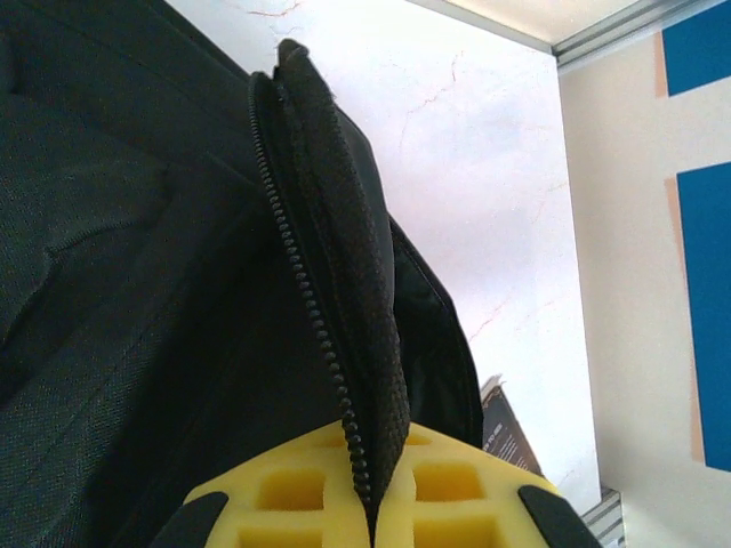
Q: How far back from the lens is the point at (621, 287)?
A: Approx. 707 millimeters
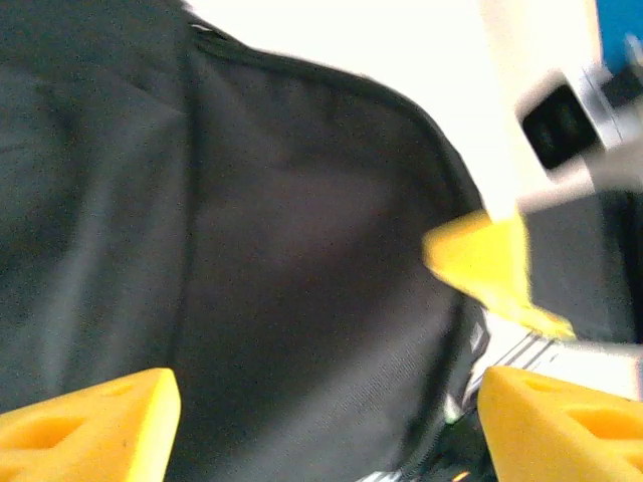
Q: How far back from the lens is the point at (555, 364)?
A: Approx. 702 millimeters
